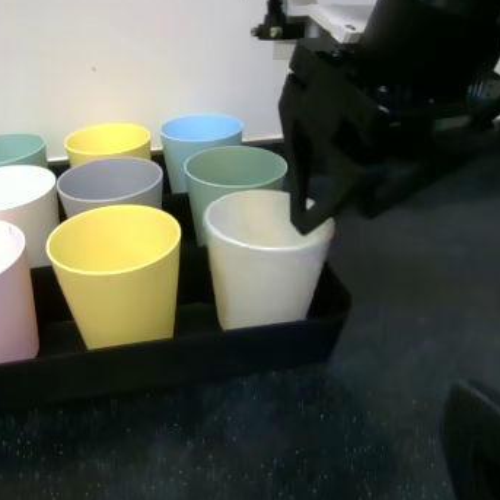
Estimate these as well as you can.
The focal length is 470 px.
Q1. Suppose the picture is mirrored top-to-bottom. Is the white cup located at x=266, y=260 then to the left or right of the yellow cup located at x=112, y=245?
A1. right

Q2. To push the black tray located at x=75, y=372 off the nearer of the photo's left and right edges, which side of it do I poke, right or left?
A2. right

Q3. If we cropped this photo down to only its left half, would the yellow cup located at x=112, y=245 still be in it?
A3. yes

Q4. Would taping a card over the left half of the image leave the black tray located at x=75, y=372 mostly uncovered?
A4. no

